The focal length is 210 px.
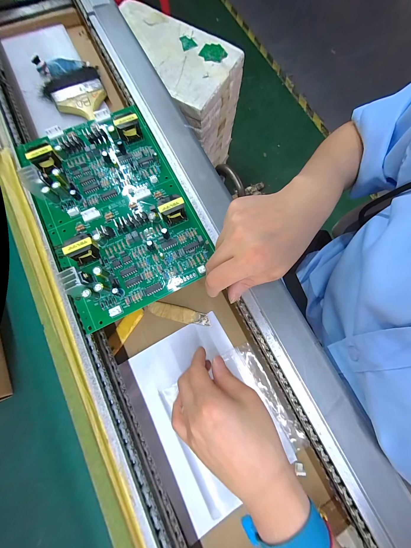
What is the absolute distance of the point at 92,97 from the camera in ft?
1.303

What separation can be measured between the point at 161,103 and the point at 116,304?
0.267 meters

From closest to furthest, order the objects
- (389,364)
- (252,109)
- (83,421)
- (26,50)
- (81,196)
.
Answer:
(389,364) → (83,421) → (81,196) → (26,50) → (252,109)

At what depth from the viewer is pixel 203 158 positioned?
0.864 ft

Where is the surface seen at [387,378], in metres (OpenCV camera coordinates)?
(0.139, 0.080, 0.163)

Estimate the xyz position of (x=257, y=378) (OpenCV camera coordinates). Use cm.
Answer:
(7.6, 15.1, 30.7)

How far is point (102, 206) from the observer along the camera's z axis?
25.7 centimetres

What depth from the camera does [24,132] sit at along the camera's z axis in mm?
317

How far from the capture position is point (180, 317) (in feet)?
1.053

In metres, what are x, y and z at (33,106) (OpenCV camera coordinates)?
(-0.330, -0.322, 0.408)

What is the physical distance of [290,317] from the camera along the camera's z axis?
0.219 metres

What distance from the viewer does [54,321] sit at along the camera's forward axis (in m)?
0.210

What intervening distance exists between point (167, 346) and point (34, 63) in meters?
0.593

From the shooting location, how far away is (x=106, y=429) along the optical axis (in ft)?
0.645

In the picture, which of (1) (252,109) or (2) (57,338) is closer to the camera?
(2) (57,338)

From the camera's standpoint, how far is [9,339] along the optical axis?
0.700ft

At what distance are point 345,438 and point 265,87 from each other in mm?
1821

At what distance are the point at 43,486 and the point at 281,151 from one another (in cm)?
150.3

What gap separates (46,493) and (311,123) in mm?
1772

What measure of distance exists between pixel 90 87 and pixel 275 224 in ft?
1.556

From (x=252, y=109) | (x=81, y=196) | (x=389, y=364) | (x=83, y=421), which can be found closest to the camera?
(x=389, y=364)

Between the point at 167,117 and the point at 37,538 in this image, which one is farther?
the point at 167,117

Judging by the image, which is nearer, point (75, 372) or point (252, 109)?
point (75, 372)
